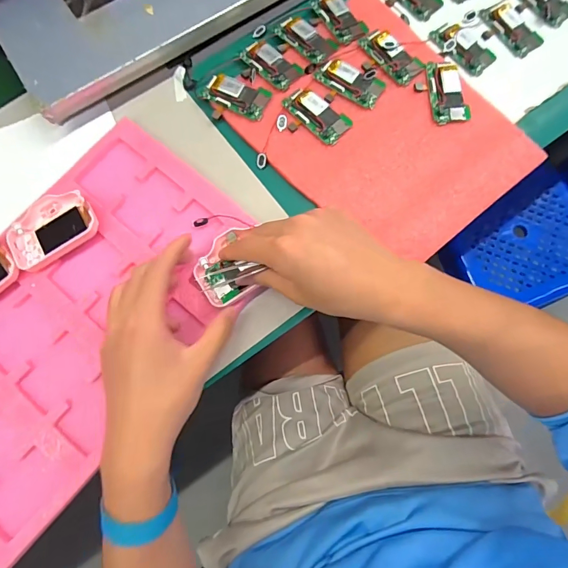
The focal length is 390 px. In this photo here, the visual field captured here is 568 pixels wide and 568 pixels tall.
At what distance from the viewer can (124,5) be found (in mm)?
417

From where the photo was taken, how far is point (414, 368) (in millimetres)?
515

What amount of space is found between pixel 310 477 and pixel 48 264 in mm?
368

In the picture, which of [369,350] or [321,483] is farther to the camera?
[369,350]

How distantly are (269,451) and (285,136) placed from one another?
0.372 metres

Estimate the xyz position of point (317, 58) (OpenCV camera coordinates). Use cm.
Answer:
(3.6, -24.5, 42.8)

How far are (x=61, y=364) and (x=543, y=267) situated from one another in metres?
0.742

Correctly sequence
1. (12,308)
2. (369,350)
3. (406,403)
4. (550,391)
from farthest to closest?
(369,350) > (406,403) > (12,308) > (550,391)

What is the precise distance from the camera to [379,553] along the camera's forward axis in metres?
0.378

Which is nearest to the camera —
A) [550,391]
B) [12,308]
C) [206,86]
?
[550,391]

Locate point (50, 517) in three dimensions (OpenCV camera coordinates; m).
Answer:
(-0.195, 0.195, 0.330)

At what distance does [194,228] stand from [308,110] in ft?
0.562

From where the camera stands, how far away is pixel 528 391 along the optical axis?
1.106 ft

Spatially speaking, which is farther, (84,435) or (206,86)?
(206,86)

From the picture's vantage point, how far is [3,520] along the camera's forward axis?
331 mm

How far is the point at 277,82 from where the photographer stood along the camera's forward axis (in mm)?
424

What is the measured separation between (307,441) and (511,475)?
9.49 inches

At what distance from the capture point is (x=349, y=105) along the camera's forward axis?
0.417 m

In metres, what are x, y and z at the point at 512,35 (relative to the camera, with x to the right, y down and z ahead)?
(0.255, -0.277, 0.440)

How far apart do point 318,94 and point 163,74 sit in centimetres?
17.5

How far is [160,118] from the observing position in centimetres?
42.4

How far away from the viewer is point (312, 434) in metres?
0.500

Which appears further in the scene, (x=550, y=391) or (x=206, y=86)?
(x=206, y=86)
